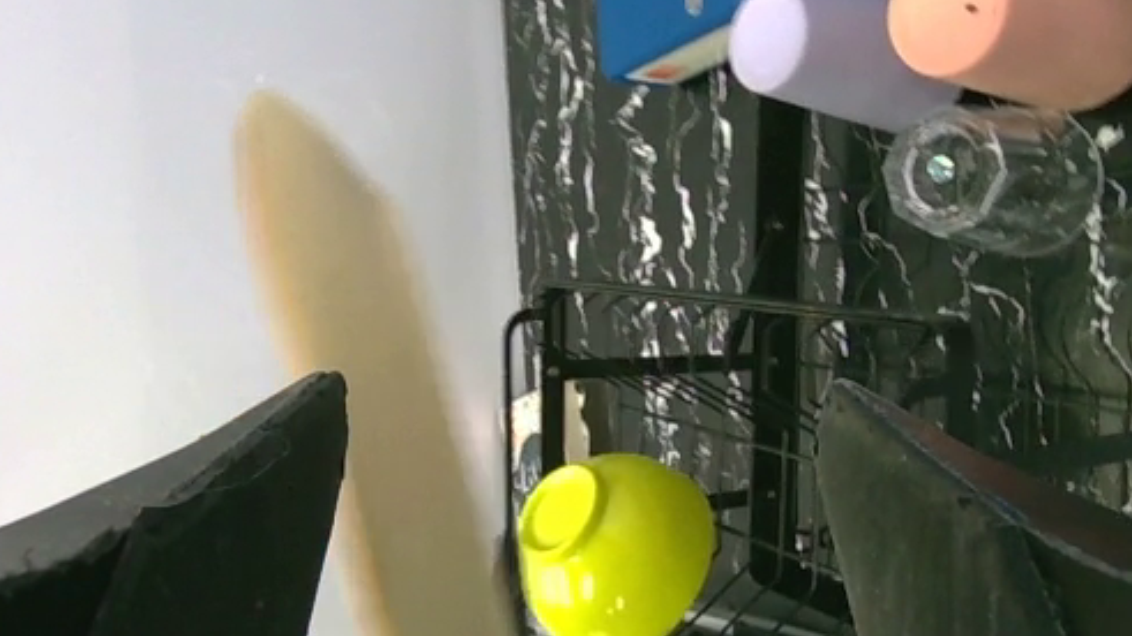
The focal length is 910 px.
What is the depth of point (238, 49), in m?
0.895
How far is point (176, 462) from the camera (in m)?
0.105
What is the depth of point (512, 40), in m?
1.028
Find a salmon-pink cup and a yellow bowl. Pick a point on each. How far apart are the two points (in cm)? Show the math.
Salmon-pink cup: at (1038, 24), depth ≈ 40.6 cm
Yellow bowl: at (616, 533), depth ≈ 43.5 cm
Gap across the image ≈ 30.5 cm
Depth gap = 43.5 - 40.6 = 2.9 cm
Distance = √(gap across the image² + depth gap²) = √(30.5² + 2.9²) = 30.6 cm
